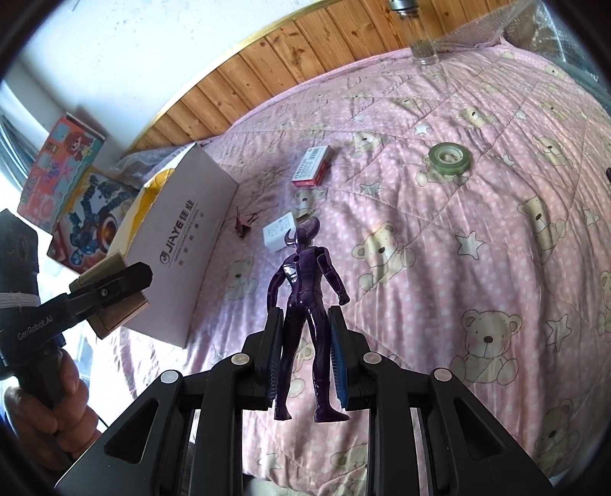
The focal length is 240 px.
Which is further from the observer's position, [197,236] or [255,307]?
[197,236]

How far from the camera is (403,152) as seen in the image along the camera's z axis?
254mm

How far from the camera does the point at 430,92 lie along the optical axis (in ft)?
0.95

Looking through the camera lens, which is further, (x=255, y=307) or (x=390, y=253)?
(x=255, y=307)

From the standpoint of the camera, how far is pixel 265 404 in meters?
0.06

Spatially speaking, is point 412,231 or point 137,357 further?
point 137,357

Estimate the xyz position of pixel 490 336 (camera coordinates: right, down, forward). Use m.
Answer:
(0.137, 0.061, 0.123)

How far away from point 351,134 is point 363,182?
0.12 metres

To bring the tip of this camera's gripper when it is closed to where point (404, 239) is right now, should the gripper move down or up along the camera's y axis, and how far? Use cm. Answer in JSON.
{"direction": "up", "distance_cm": 4.9}

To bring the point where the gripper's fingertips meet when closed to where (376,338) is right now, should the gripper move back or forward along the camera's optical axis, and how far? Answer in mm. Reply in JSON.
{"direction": "forward", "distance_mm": 43}

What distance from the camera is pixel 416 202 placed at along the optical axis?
0.697ft

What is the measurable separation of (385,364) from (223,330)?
0.23 m

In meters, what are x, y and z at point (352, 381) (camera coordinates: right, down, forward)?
(0.017, 0.043, 0.069)

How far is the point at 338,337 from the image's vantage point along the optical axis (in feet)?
0.30

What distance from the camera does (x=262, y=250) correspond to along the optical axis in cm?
29.3

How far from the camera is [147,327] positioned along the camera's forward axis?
0.24 m

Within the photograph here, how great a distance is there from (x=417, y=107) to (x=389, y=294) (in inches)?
11.90

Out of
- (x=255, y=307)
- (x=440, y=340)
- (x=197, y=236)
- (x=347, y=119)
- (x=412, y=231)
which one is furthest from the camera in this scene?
(x=347, y=119)

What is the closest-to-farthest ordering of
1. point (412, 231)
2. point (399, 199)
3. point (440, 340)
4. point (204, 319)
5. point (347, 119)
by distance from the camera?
point (440, 340) < point (412, 231) < point (399, 199) < point (204, 319) < point (347, 119)

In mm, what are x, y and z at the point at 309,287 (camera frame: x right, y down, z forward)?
(4, 18, 121)

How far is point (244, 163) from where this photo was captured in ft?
1.54

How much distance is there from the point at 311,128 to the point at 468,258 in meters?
0.36

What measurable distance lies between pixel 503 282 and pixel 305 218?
0.725 ft

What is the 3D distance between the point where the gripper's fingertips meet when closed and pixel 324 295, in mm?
91

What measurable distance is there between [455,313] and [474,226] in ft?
0.26

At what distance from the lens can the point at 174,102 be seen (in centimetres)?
60.8

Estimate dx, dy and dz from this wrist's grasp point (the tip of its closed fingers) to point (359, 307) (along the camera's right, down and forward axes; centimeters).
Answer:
(4.7, 1.0, 6.4)
